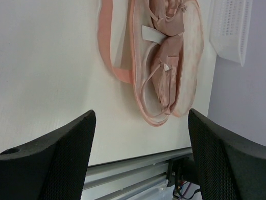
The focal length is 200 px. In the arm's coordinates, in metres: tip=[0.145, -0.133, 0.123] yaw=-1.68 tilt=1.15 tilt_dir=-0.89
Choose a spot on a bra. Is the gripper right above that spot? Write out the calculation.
Bra: pixel (167, 22)
Where the gripper would land: (46, 96)
Error right in the image ≈ 0.215 m
Error up in the image ≈ 0.099 m
Image right, in the arm's axes = (cos(yaw), sin(yaw)) = (cos(-1.68), sin(-1.68)) = (-0.109, -0.994)
Image up, in the arm's axes = (-sin(yaw), cos(yaw)) = (0.994, -0.109)
Move = error right × image right + error up × image up = 0.215 × (-0.109, -0.994) + 0.099 × (0.994, -0.109) = (0.075, -0.225) m
Goal = tip + move = (0.145, -0.133) + (0.075, -0.225) = (0.220, -0.358) m
Length of the move = √(0.075² + (-0.225)²) = 0.237 m
Lined up (within 0.02 m)? 0.237 ≥ 0.02, so no
